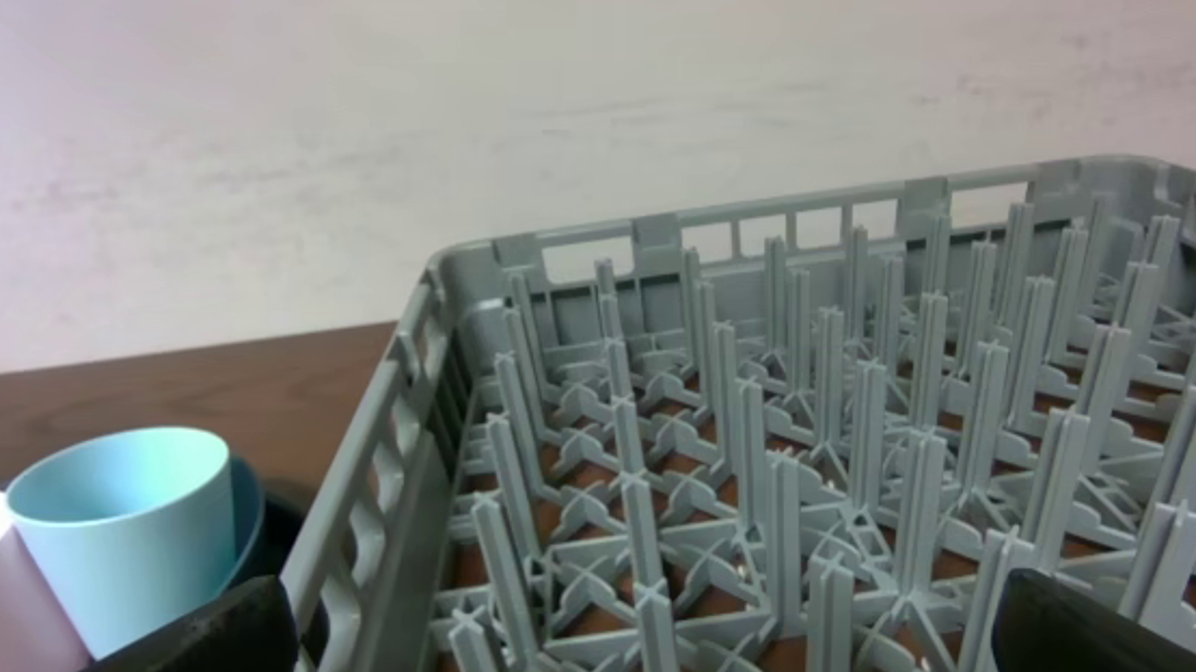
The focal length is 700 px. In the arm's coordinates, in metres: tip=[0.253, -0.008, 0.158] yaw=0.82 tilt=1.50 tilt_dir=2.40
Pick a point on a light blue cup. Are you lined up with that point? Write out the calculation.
Light blue cup: pixel (124, 541)
Where the gripper would land, going straight down: below the picture
Error right in the picture ≈ -0.206 m
Error up in the picture ≈ 0.130 m
Picture right, in the arm's axes = (cos(yaw), sin(yaw)) = (cos(0.82), sin(0.82)) = (0.682, 0.731)
Picture up, in the arm's axes = (-sin(yaw), cos(yaw)) = (-0.731, 0.682)
Move = error right * picture right + error up * picture up = -0.206 * (0.682, 0.731) + 0.130 * (-0.731, 0.682) = (-0.236, -0.062) m
Goal = tip + move = (0.253, -0.008) + (-0.236, -0.062) = (0.017, -0.070) m
Length of the move = sqrt((-0.236)^2 + (-0.062)^2) = 0.244 m
Lined up (within 0.02 m)? 0.244 >= 0.02, so no
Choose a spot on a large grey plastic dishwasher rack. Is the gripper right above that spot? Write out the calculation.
Large grey plastic dishwasher rack: pixel (920, 405)
Where the gripper would land, going straight down: below the picture
Error right in the picture ≈ 0.130 m
Error up in the picture ≈ 0.253 m
Picture right, in the arm's axes = (cos(yaw), sin(yaw)) = (cos(0.82), sin(0.82)) = (0.682, 0.731)
Picture up, in the arm's axes = (-sin(yaw), cos(yaw)) = (-0.731, 0.682)
Move = error right * picture right + error up * picture up = 0.130 * (0.682, 0.731) + 0.253 * (-0.731, 0.682) = (-0.096, 0.268) m
Goal = tip + move = (0.253, -0.008) + (-0.096, 0.268) = (0.157, 0.260) m
Length of the move = sqrt((-0.096)^2 + 0.268^2) = 0.285 m
Lined up (within 0.02 m)? 0.285 >= 0.02, so no
